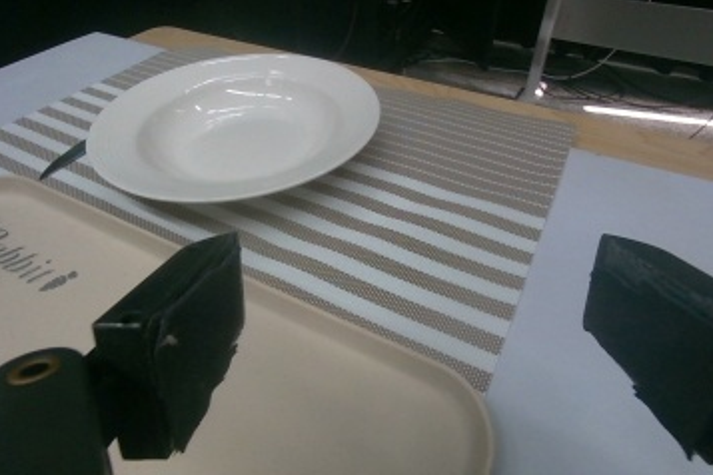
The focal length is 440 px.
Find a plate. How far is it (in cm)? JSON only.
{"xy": [232, 128], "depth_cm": 36.4}
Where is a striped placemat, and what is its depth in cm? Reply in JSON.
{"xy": [396, 242], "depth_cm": 27.7}
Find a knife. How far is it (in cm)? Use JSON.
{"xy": [60, 164], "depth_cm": 33.9}
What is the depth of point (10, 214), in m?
0.295
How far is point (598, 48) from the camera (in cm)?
180.9
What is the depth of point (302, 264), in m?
0.264
